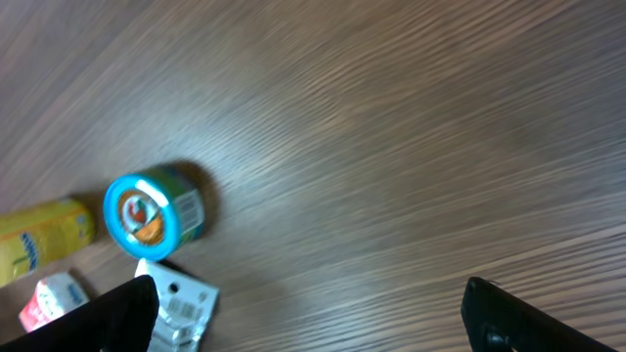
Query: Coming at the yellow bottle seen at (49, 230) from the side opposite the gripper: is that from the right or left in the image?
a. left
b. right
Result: a
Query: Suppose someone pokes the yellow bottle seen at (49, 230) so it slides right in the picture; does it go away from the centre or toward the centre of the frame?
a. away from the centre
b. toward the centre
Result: b
